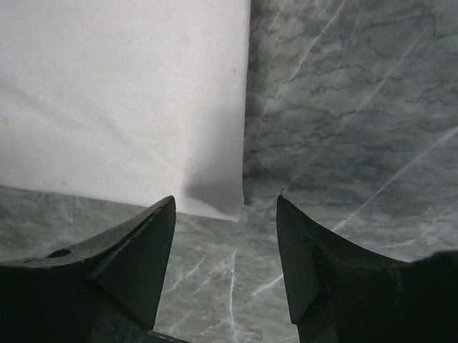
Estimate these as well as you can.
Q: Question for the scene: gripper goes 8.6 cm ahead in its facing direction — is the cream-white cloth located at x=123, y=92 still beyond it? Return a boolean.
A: False
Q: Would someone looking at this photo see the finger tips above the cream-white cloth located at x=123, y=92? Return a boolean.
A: False
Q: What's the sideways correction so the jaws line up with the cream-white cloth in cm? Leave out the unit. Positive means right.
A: -5.3
